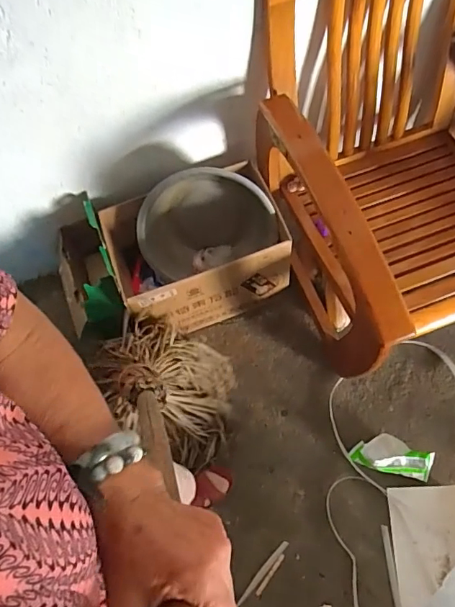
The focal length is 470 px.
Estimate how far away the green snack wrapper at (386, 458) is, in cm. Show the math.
Edges: (350, 448), (430, 475)
Actual span: about 21.3 cm
Span in the image = sqrt((430 - 350)^2 + (475 - 448)^2) = 84 px
Distance = focal length * actual span / span in the image = 470 * 21.3 / 84 = 119.2 cm
